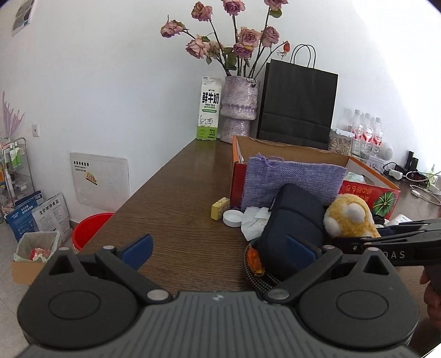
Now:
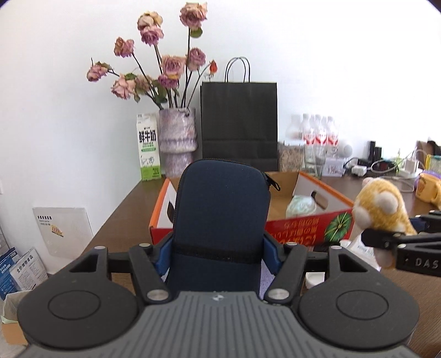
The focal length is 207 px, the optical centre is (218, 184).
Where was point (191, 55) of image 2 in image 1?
[266, 32]
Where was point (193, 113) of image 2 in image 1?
[258, 86]
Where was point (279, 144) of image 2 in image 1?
[331, 131]
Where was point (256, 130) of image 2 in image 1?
[313, 113]
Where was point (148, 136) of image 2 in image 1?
[211, 98]
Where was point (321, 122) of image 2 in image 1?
[370, 121]
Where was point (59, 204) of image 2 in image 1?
[101, 152]
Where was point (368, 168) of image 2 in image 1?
[403, 175]
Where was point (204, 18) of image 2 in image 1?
[286, 2]
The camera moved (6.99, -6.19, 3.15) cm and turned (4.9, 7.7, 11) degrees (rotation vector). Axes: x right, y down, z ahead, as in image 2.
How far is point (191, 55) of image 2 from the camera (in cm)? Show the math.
Same point in image 1: (266, 32)
Lens distortion: too large to triangulate
Depth ~ 50.3 cm
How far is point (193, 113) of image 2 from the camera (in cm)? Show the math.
Same point in image 1: (258, 86)
Lens distortion: too large to triangulate
Depth ~ 64.7 cm
